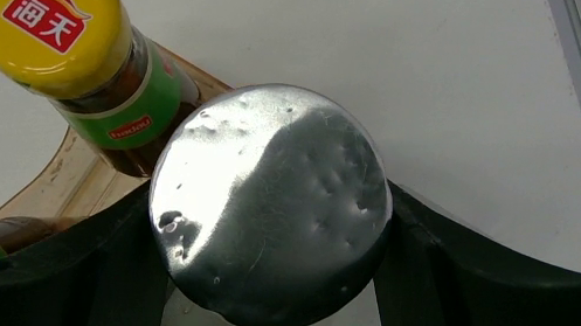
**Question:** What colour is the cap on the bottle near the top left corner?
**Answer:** Yellow

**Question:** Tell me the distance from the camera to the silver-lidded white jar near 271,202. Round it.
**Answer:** roughly 10 cm

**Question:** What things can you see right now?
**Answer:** A round silver-topped object, a capped bottle, a wooden item and black gripper parts

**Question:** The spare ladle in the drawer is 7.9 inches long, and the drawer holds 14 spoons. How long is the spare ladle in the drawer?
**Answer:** The spare ladle is 7.9 inches long.

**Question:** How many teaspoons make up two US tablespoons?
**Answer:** Two US tablespoons are equal to six teaspoons.

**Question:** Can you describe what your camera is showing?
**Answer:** A round, shiny, dented silver top sits between black gripper parts, with a capped bottle and a wooden item beside it on a pale surface.

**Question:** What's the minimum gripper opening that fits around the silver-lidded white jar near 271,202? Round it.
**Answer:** roughly 5 cm

